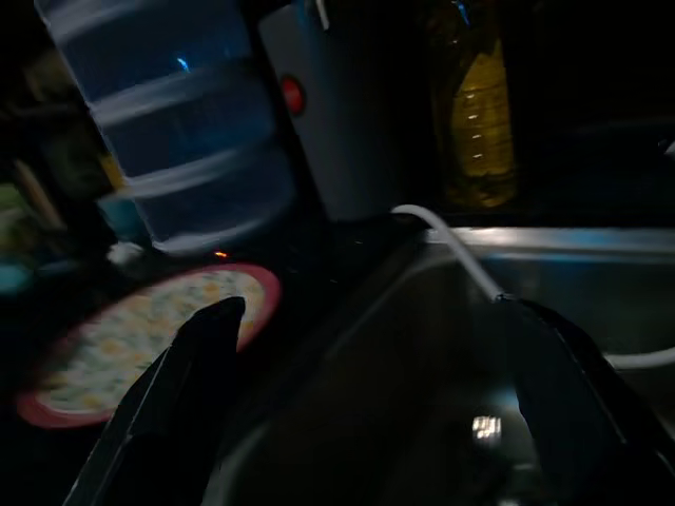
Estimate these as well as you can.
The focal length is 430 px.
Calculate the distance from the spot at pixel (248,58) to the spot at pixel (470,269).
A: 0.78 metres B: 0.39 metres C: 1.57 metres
B: 0.39 metres
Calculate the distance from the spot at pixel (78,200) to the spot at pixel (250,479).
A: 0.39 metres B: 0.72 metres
B: 0.72 metres
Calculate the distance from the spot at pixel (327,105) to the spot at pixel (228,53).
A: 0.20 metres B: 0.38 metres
A: 0.20 metres
